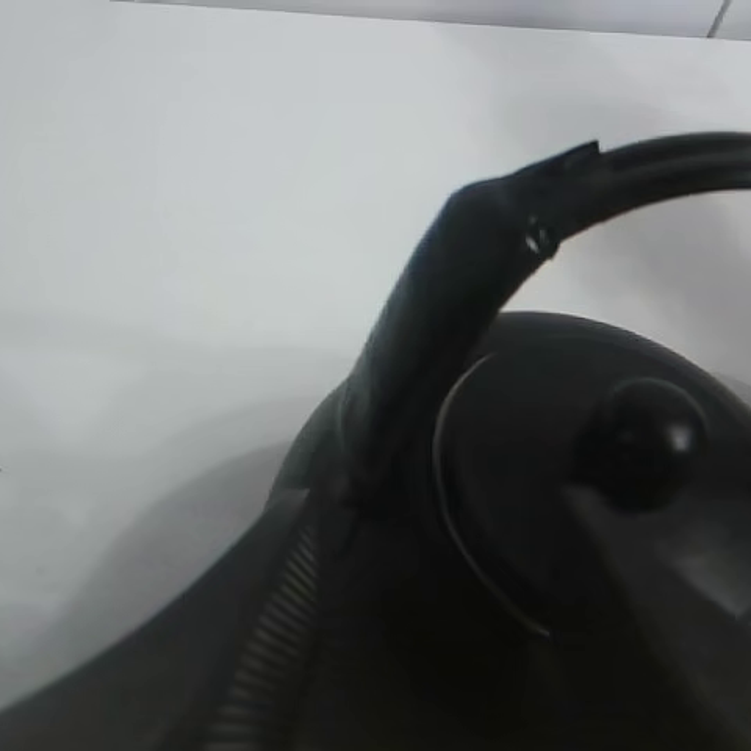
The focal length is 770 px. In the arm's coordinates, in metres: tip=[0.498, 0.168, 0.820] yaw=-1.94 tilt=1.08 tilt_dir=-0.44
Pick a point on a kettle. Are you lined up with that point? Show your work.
Kettle: pixel (531, 538)
Going straight down, the gripper lands at: (409, 609)
Offset right in the picture ≈ 0.020 m
Offset up in the picture ≈ 0.010 m
Picture right, in the arm's axes = (cos(yaw), sin(yaw)) = (cos(-1.94), sin(-1.94)) = (-0.361, -0.933)
Picture up, in the arm's axes = (-sin(yaw), cos(yaw)) = (0.933, -0.361)
Move = offset right × picture right + offset up × picture up = 0.020 × (-0.361, -0.933) + 0.010 × (0.933, -0.361) = (0.002, -0.022) m
New position = tip + move = (0.498, 0.168) + (0.002, -0.022) = (0.500, 0.146) m
Length of the move = √(0.002² + (-0.022)²) = 0.022 m
Lined up (within 0.02 m)? 0.022 ≥ 0.02, so no
